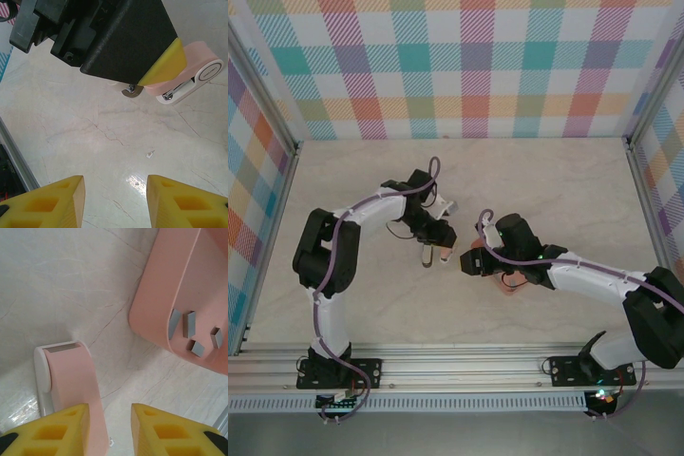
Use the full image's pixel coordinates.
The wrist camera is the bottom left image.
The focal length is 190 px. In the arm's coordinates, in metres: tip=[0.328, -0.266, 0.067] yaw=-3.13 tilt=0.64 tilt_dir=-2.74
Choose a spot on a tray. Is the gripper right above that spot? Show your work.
Tray: pixel (159, 290)
Where the gripper would land: (100, 404)
Error right in the image ≈ 0.051 m
Error up in the image ≈ 0.060 m
Image right, in the arm's axes = (cos(yaw), sin(yaw)) = (cos(-3.13), sin(-3.13)) = (-1.000, -0.012)
Image up, in the arm's axes = (-sin(yaw), cos(yaw)) = (0.012, -1.000)
Move = error right × image right + error up × image up = 0.051 × (-1.000, -0.012) + 0.060 × (0.012, -1.000) = (-0.050, -0.061) m
Goal = tip + move = (0.328, -0.266) + (-0.050, -0.061) = (0.278, -0.327) m
Length of the move = √((-0.050)² + (-0.061)²) = 0.079 m
Lined up (within 0.02 m)? 0.079 ≥ 0.02, so no
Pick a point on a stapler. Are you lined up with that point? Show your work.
Stapler: pixel (71, 380)
Where the gripper would land: (100, 404)
Error right in the image ≈ -0.014 m
Error up in the image ≈ 0.016 m
Image right, in the arm's axes = (cos(yaw), sin(yaw)) = (cos(-3.13), sin(-3.13)) = (-1.000, -0.012)
Image up, in the arm's axes = (-sin(yaw), cos(yaw)) = (0.012, -1.000)
Move = error right × image right + error up × image up = -0.014 × (-1.000, -0.012) + 0.016 × (0.012, -1.000) = (0.014, -0.016) m
Goal = tip + move = (0.328, -0.266) + (0.014, -0.016) = (0.342, -0.282) m
Length of the move = √(0.014² + (-0.016)²) = 0.021 m
Lined up (within 0.02 m)? 0.021 ≥ 0.02, so no
